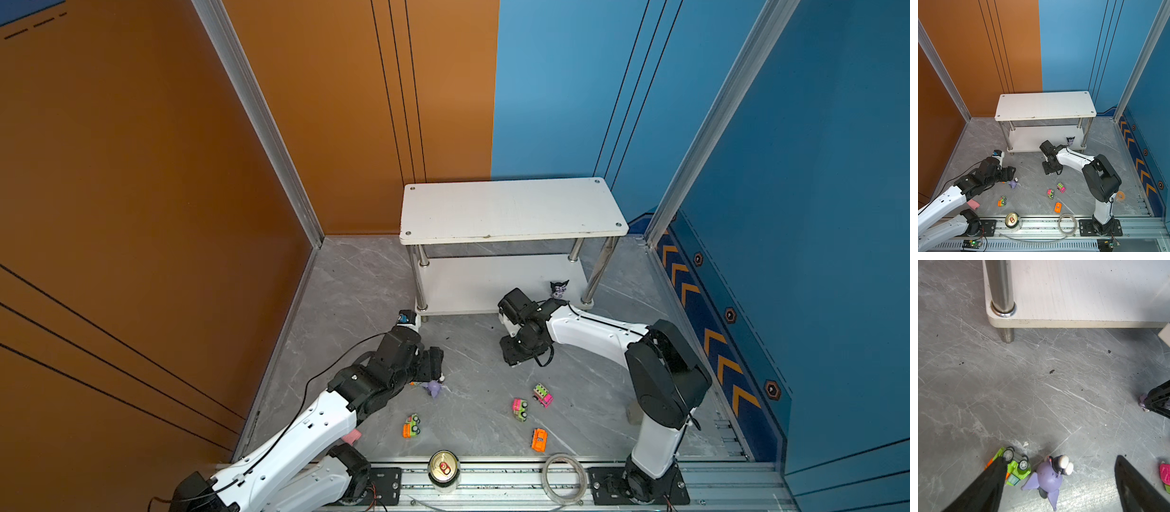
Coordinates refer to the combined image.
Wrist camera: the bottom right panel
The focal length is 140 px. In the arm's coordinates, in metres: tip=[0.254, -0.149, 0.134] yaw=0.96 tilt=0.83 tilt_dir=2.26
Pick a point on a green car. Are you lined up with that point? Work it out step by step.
Green car: pixel (1016, 468)
Going straight down, the gripper lands at: (1035, 448)
Gap right in the picture ≈ -0.025 m
Gap up in the picture ≈ -0.017 m
Picture right, in the arm's axes = (cos(yaw), sin(yaw)) = (cos(0.96), sin(0.96)) = (0.574, 0.819)
Picture up, in the arm's axes = (-sin(yaw), cos(yaw)) = (-0.819, 0.574)
Move = gap right × picture right + gap up × picture up = -0.025 × (0.574, 0.819) + (-0.017) × (-0.819, 0.574) = (0.000, -0.030) m
Goal = tip + move = (0.254, -0.149) + (0.000, -0.030) = (0.254, -0.179) m
Distance to move = √(0.000² + (-0.030)²) = 0.030 m
Lined up (within 0.02 m)? 0.030 ≥ 0.02, so no
